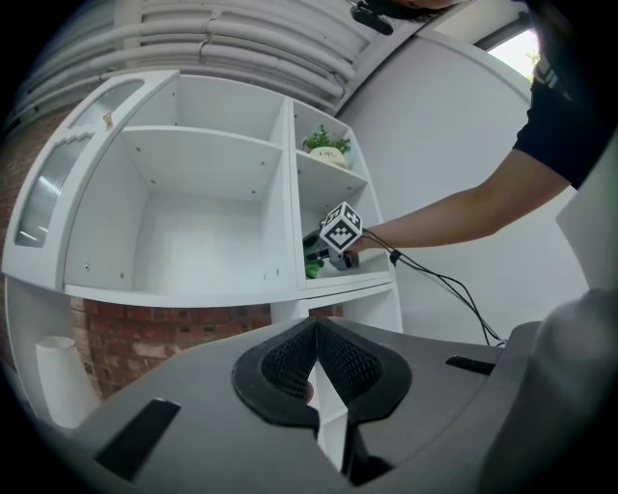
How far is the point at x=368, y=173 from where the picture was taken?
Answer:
46.4 cm
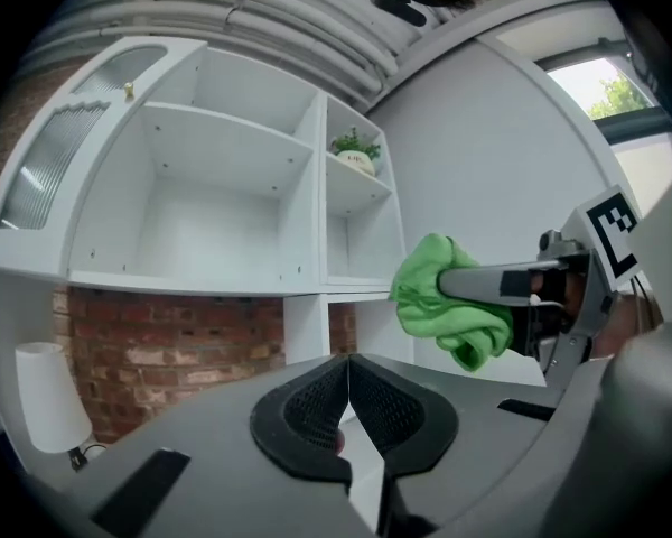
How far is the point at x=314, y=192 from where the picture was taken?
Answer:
32.8 cm
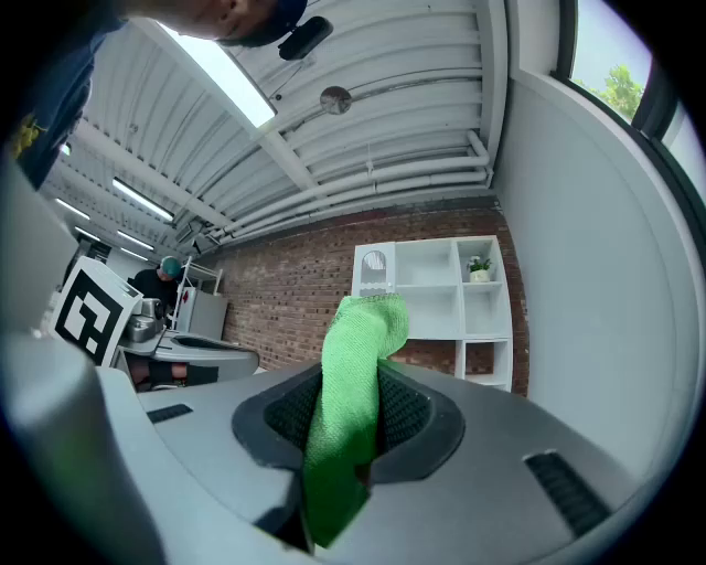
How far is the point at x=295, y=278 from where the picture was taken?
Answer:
180.4 cm
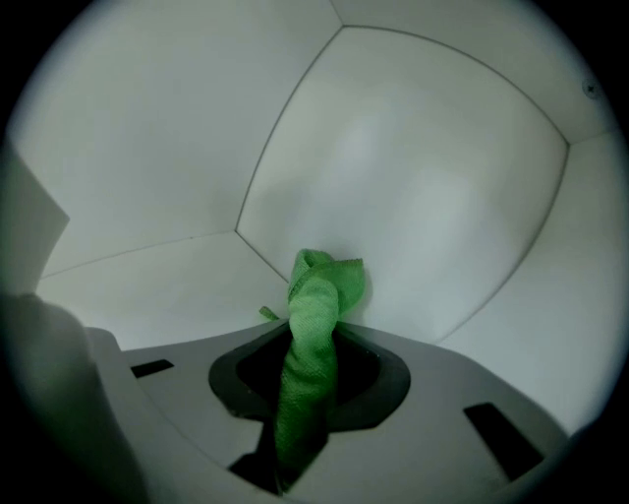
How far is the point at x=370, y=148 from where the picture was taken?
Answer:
10.0 cm
